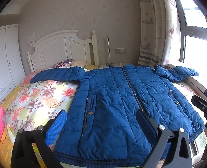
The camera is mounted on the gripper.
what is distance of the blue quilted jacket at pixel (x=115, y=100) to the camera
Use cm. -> 29.0 centimeters.
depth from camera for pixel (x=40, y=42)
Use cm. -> 108.7 centimeters.
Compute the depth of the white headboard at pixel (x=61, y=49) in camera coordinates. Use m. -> 1.186 meters.
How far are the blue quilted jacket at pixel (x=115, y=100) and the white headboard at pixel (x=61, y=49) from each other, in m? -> 1.330 meters.
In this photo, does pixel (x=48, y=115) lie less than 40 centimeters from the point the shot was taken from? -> Yep.
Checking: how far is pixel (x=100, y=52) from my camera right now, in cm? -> 124.8 centimeters.
